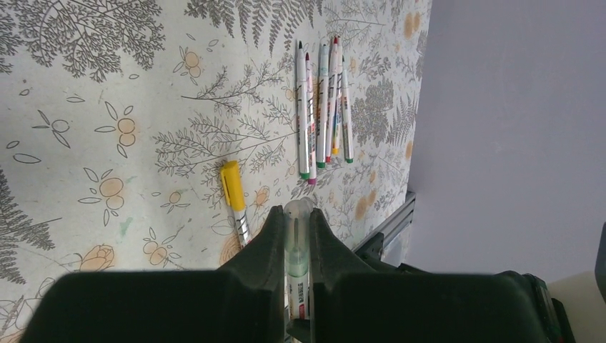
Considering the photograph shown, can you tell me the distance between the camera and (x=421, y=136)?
0.685 metres

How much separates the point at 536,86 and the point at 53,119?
67.9 centimetres

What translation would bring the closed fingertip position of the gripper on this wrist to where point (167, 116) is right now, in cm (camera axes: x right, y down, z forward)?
(-8.6, -5.6, 4.7)

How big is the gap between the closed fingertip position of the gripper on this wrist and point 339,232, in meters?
0.304

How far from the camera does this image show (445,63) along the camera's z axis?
61.6 cm

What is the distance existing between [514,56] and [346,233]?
445 millimetres

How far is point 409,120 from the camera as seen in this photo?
597 millimetres

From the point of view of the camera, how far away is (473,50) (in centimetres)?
58.3

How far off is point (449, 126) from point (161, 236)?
61.0cm

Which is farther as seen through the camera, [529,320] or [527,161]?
[527,161]

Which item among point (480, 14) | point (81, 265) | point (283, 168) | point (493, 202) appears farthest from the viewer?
point (493, 202)

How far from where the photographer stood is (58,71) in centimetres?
14.6

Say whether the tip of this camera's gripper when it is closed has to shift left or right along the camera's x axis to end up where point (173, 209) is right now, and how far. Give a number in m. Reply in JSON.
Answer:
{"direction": "left", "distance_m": 0.089}

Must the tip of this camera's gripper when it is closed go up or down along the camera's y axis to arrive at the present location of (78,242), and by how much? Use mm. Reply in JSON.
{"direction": "down", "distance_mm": 19}

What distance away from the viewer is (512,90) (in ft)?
1.850

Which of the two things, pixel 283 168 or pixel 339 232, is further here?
pixel 339 232

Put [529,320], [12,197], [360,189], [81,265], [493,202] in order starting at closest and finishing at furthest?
[529,320], [12,197], [81,265], [360,189], [493,202]

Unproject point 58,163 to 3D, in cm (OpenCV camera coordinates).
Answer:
(-12.5, -0.6, 15.4)

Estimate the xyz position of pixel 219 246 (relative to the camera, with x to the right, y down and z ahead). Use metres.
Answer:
(-0.071, 0.060, 0.257)

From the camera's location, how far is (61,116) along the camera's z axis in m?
0.151

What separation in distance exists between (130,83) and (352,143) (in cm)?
27.5

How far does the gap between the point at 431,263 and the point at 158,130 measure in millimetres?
729

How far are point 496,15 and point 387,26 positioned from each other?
26.7cm

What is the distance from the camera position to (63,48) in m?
0.147

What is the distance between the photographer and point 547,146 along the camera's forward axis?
556 millimetres

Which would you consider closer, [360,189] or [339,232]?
[339,232]

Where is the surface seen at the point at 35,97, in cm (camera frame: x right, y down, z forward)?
(-12.6, -3.6, 14.2)
